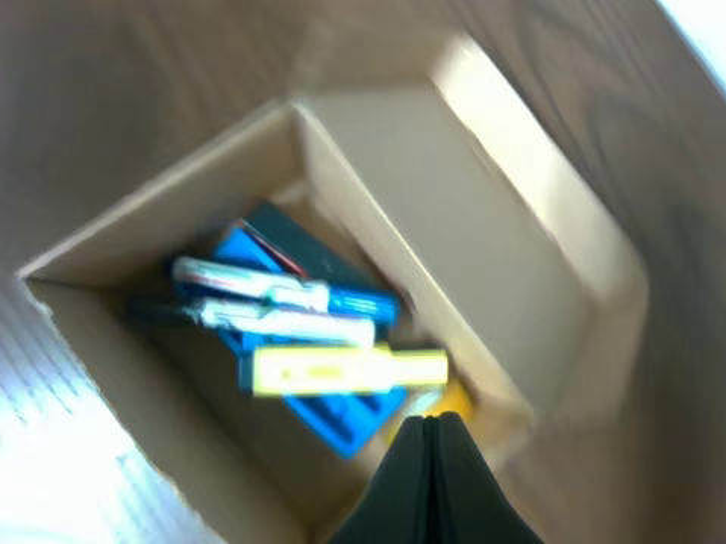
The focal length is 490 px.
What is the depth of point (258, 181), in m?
0.276
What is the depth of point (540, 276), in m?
0.305
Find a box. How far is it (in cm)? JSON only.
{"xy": [403, 155], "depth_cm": 26.9}
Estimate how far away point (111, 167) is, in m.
0.302
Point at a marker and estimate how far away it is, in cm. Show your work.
Pixel: (309, 294)
Edge pixels: (173, 270), (397, 310)
Span in pixels = √((397 - 173)² + (310 - 270)²) = 228 px
True span ≈ 12.9 cm
Depth = focal length × true span / span in pixels = 490 × 12.9 / 228 = 27.7 cm
